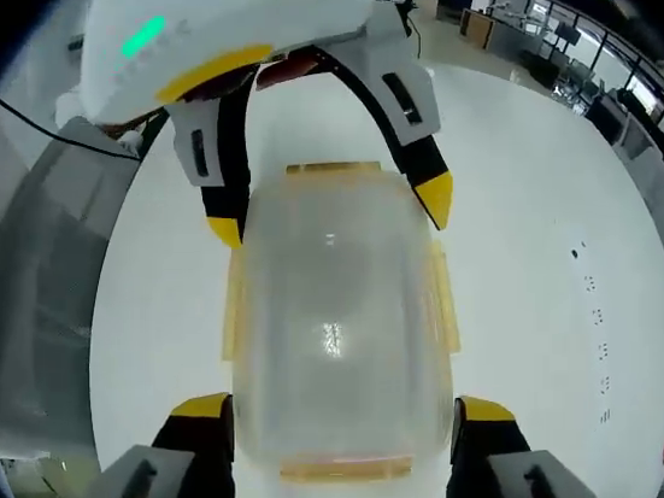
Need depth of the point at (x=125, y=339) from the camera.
18.2cm
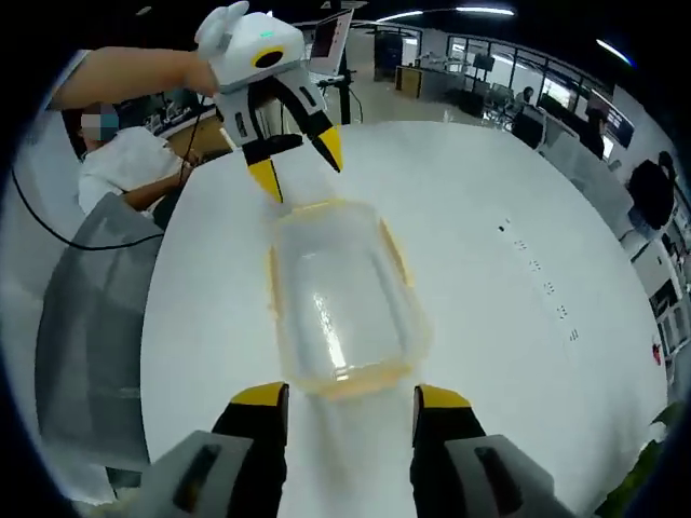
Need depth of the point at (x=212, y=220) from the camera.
34.4cm
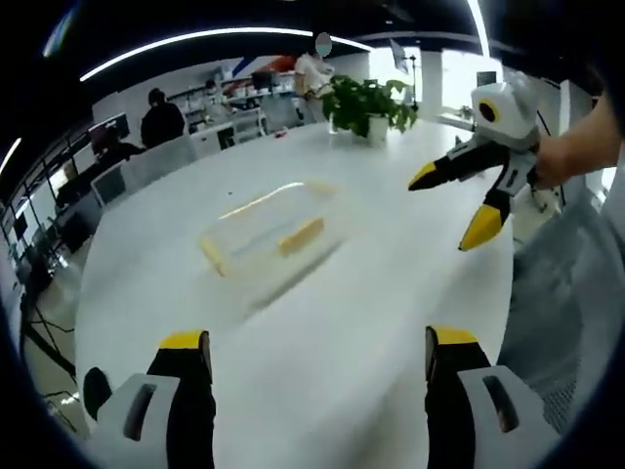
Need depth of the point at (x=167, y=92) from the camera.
267.9cm
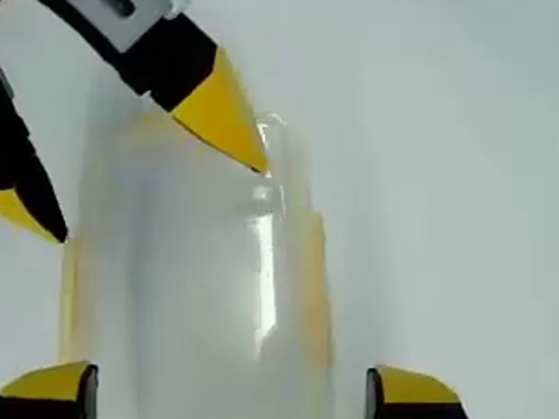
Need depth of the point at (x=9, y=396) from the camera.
7.0cm
